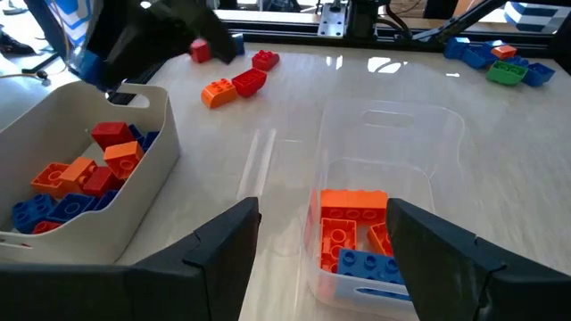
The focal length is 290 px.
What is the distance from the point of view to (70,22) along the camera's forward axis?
7.436ft

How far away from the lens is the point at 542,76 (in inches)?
17.64

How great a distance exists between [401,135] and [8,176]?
0.411m

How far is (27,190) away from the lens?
0.303 meters

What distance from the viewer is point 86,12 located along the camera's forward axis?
2401 mm

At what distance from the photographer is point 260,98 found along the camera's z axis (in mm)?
454

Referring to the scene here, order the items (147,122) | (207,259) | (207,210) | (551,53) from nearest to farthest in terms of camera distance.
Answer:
(207,259)
(207,210)
(147,122)
(551,53)

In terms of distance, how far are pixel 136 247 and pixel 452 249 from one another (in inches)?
11.53

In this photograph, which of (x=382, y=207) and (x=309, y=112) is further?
(x=309, y=112)

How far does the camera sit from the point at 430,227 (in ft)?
0.256

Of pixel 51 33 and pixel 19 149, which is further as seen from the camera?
pixel 51 33

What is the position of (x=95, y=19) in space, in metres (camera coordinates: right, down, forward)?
(-0.163, -0.122, 0.241)

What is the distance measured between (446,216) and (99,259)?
0.338 m

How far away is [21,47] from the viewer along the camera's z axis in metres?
2.507

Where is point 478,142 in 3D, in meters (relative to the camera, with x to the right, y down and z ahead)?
(0.251, -0.028, 0.377)

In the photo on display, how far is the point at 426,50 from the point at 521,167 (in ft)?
0.986

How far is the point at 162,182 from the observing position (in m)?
0.332

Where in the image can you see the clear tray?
[392, 169]
